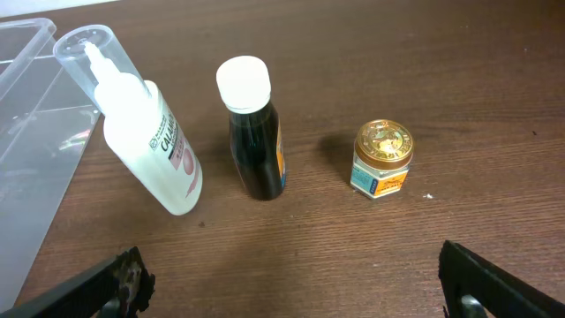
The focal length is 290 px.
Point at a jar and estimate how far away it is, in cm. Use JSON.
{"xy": [383, 149], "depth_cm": 19.4}
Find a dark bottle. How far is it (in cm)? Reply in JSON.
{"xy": [242, 76], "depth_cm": 16.2}
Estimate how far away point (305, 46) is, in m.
0.37
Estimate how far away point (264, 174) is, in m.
0.21
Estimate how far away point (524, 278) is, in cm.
18.5
